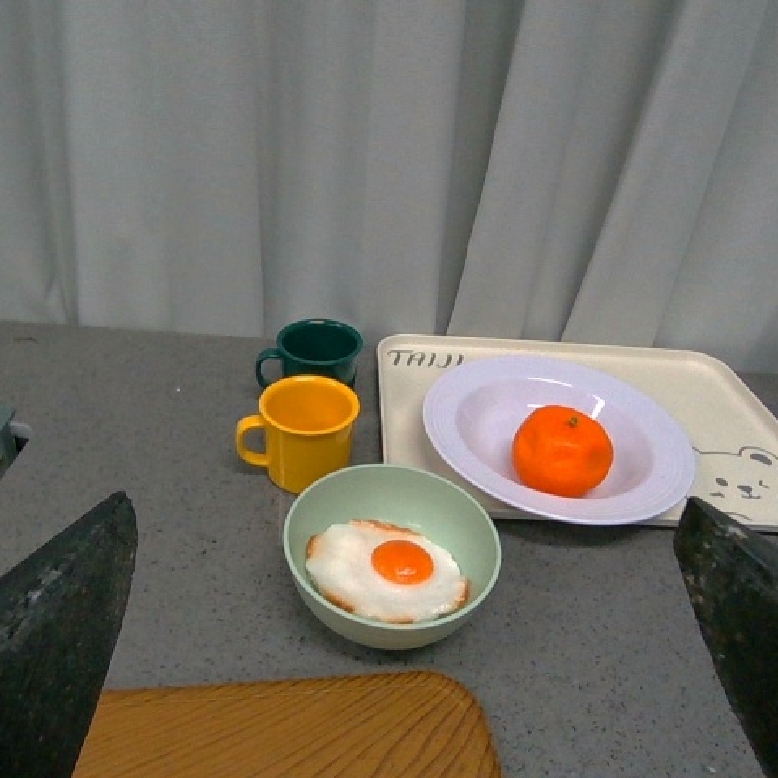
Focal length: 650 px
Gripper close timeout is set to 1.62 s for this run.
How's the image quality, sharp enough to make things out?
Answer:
Slightly grainy, but clear enough
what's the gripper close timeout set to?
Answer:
1.62 s
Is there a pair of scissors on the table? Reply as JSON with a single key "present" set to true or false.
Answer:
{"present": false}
How far forward must the end effector still travel before its fingertips draw level with the egg bowl seen at column 391, row 559? Give it in mm. A rough figure will do. Answer in a sentence.
Answer:
The forward offset of the egg bowl seen at column 391, row 559 from the gripper's fingertips along the tool axis is 238 mm.
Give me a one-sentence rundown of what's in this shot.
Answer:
A gray speckled table with two mugs, a green bowl holding a fried egg, a pale plate with an orange fruit on a cream tray, and part of a wooden board, with a gray curtain behind.
